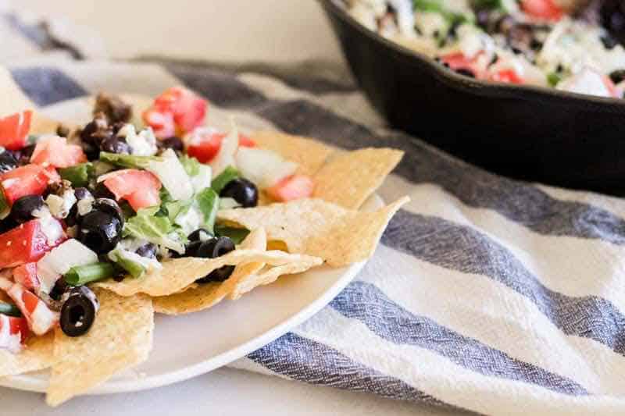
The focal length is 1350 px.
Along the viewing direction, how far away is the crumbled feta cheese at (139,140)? Somewhere near 43.2 centimetres.
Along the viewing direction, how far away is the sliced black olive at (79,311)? Somewhere near 37.9 centimetres.
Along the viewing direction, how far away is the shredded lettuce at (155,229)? Somewhere near 40.5 centimetres.
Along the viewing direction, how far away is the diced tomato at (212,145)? Somewhere near 46.4 centimetres.
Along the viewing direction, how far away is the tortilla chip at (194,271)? Somewhere near 38.4 centimetres.
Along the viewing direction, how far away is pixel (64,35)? Somewhere near 61.0 centimetres.
